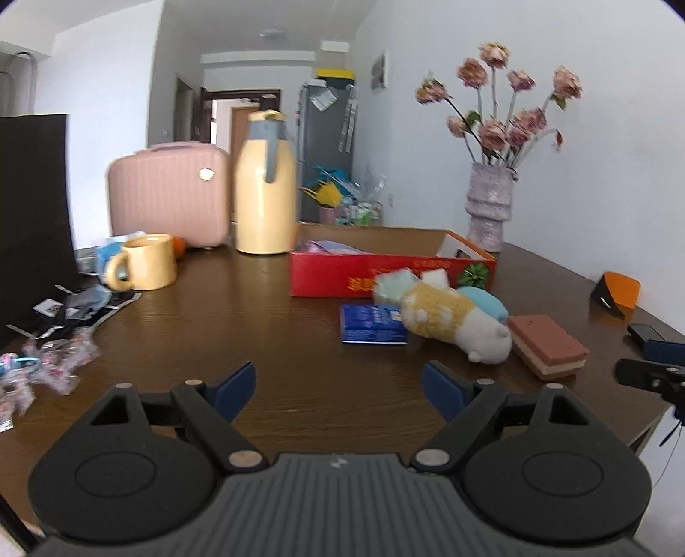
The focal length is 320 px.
Question: Taking depth into account, what's the distance between the surface at 126,264 and the surface at 135,324? Measure in metres.
Answer: They're about 0.146 meters apart.

Question: Are the camera and the surface at 135,324 separated by more than 0.7 meters? (yes/no)
Answer: no

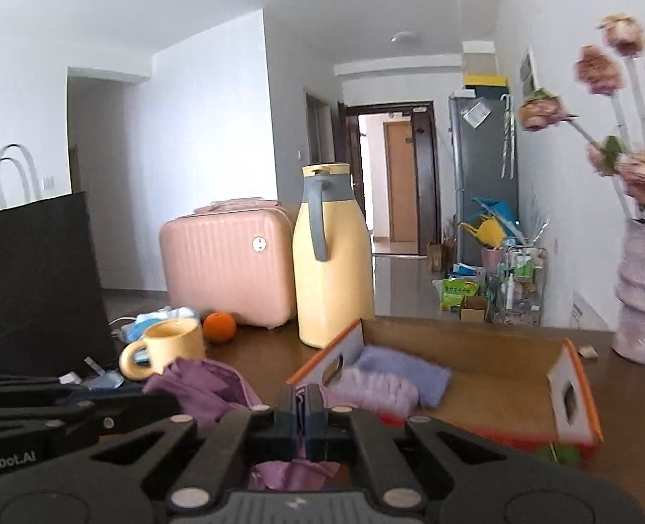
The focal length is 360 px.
Question: Taking depth into account, what's the distance between the surface at 258,106 and the surface at 314,268? Measure in metres.
Answer: They're about 2.657 meters apart.

Question: Are the camera and the surface at 99,293 separated by more than 0.26 meters? (yes/no)
Answer: yes

